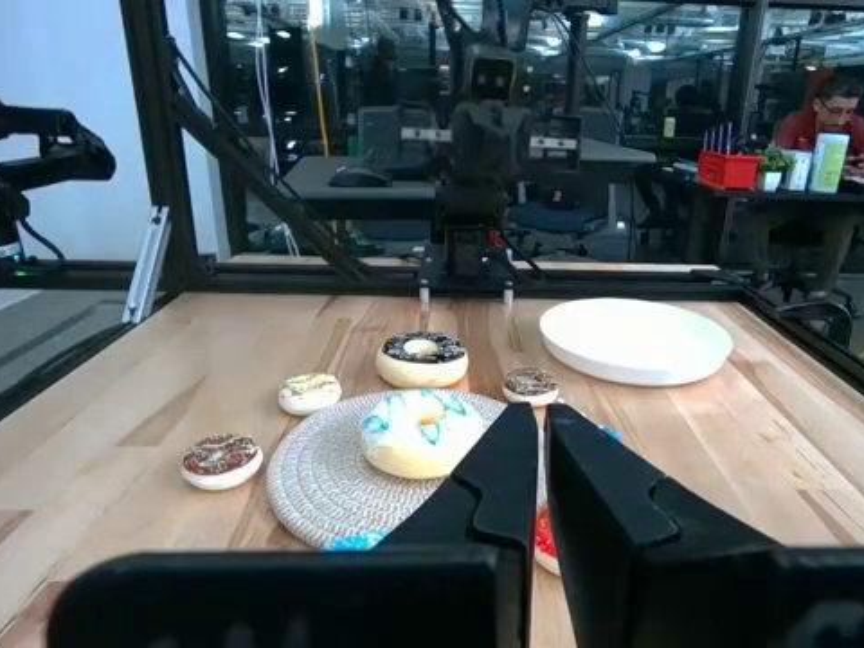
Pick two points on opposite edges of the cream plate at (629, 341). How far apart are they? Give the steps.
True size ≈ 17.7 cm
Edge pixels: (543, 332), (729, 353)
Size in pixels = √((729 − 543)² + (353 − 332)²) = 187 px
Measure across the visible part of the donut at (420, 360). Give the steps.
True size ≈ 8.1 cm
Edge pixels: (377, 360), (467, 360)
Size in pixels = 467 − 377 = 90 px
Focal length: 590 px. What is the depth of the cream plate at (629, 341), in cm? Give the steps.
Distance = focal length × true size / size in pixels = 590 × 17.7 / 187 = 55.8 cm
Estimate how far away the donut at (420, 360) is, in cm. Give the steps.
Distance = focal length × true size / size in pixels = 590 × 8.1 / 90 = 53.1 cm
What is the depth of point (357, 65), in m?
3.676
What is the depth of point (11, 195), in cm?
72.9
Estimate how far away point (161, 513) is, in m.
0.355
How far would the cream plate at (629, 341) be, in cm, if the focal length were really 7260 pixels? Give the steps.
Distance = focal length × true size / size in pixels = 7260 × 17.7 / 187 = 687.2 cm
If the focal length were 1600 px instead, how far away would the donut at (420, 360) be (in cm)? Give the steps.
Distance = focal length × true size / size in pixels = 1600 × 8.1 / 90 = 144.0 cm
